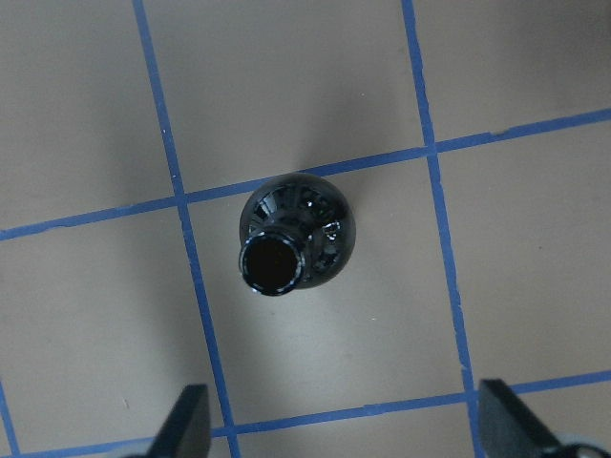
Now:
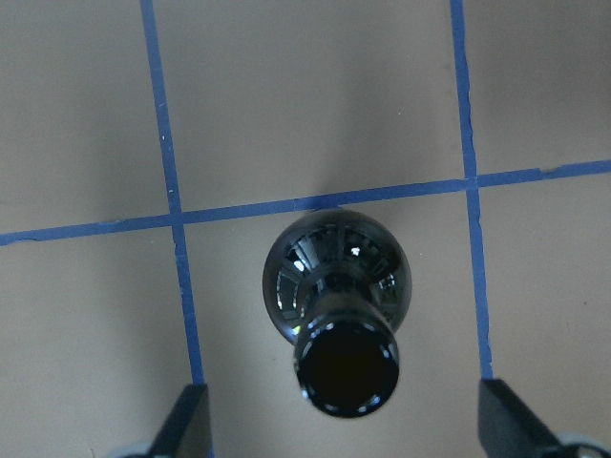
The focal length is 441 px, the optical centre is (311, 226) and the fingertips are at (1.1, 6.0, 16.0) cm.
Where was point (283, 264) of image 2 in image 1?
[252, 219]
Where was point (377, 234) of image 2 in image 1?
[327, 191]
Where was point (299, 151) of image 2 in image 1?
[279, 133]
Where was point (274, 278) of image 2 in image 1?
[246, 228]
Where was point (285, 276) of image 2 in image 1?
[255, 225]
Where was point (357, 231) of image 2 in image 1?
[312, 189]
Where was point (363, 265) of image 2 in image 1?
[313, 214]
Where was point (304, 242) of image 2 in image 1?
[267, 198]
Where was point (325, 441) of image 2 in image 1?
[323, 380]
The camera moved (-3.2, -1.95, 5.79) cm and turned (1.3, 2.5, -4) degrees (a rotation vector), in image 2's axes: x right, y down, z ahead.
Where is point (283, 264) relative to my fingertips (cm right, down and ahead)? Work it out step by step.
Same point in image 1: (252, 219)
Lens distortion: small
Without the rotation = (252, 219) rotated by (-1.3, -2.5, 4) degrees = (233, 224)
Shift in x = 233 − 283 = -50 px
Pixels from centre = 233 − 311 = -78 px
Depth = (focal length × move right − pixels from centre × move ahead) ÷ shift = (441 × (-3.2) − (-78) × 5.79) ÷ (-50) = (-1411.2 − (-451.62)) ÷ (-50) = -959.58 ÷ (-50) = 19.2 cm
Right of the camera = (x − centre x) × depth ÷ focal length = (283 − 311) × 19.2 ÷ 441 = -1.2 cm
Down from the camera = (y − centre y) × depth ÷ focal length = (264 − 226) × 19.2 ÷ 441 = 1.7 cm
From the fingertips = (right, down, depth) − fingertips = (-1.2, 1.7, 19.2) − (1.1, 6.0, 16.0) = (-2.3, -4.3, 3.2) cm
If I closed now, would that point be between the fingertips? no
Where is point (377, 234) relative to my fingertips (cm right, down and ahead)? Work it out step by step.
Same point in image 1: (327, 191)
Lens distortion: small
Without the rotation = (327, 191) rotated by (-1.3, -2.5, 4) degrees = (310, 202)
Shift in x = 310 − 377 = -67 px
Pixels from centre = 310 − 311 = -1 px
Depth = (focal length × move right − pixels from centre × move ahead) ÷ shift = (441 × (-3.2) − (-1) × 5.79) ÷ (-67) = (-1411.2 − (-5.79)) ÷ (-67) = -1405.41 ÷ (-67) = 21.0 cm
Right of the camera = (x − centre x) × depth ÷ focal length = (377 − 311) × 21.0 ÷ 441 = 3.1 cm
Down from the camera = (y − centre y) × depth ÷ focal length = (234 − 226) × 21.0 ÷ 441 = 0.4 cm
From the fingertips = (right, down, depth) − fingertips = (3.1, 0.4, 21.0) − (1.1, 6.0, 16.0) = (2.0, -5.6, 5.0) cm
If I closed now, would that point be between the fingertips? no
